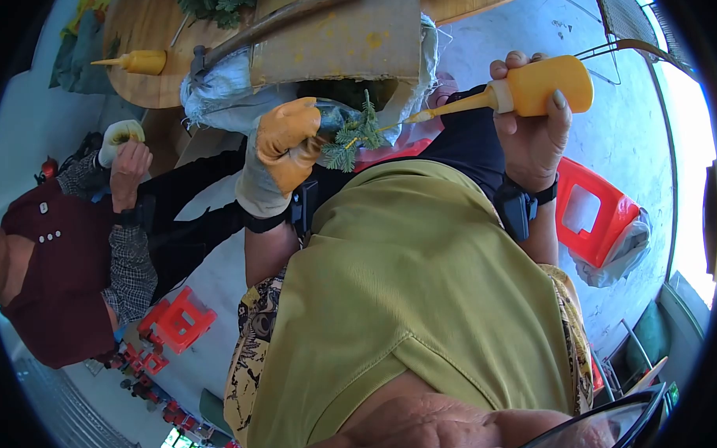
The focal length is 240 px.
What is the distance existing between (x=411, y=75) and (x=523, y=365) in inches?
12.05

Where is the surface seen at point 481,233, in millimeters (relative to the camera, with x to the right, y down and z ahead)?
(126, 10, 226)

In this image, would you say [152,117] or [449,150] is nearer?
[449,150]

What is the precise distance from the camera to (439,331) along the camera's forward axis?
16.9 cm

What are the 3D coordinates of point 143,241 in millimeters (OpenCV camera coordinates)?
(-399, 34, 315)

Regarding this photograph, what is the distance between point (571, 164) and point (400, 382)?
1.148 meters

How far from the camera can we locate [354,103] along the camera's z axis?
555mm

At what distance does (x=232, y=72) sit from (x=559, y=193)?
1.206m

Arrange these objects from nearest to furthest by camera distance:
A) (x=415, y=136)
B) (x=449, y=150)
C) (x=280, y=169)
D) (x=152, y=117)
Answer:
(x=280, y=169)
(x=449, y=150)
(x=415, y=136)
(x=152, y=117)

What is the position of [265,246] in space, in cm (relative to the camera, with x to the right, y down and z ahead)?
(-12.2, 3.0, 30.0)

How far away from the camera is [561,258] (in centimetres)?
103.1

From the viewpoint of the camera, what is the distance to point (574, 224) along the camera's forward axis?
900 mm

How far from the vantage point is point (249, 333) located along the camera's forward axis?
0.709ft

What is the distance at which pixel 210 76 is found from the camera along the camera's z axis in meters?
0.275

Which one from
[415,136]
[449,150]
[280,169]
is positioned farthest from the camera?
[415,136]

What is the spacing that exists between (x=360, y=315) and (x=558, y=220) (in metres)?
1.078

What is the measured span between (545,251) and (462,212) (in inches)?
5.44

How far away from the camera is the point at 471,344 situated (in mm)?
154

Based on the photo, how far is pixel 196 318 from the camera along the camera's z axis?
1625 mm

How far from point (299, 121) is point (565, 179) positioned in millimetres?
1111

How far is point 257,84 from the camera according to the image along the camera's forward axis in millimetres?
268

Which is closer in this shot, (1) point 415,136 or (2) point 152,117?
(1) point 415,136
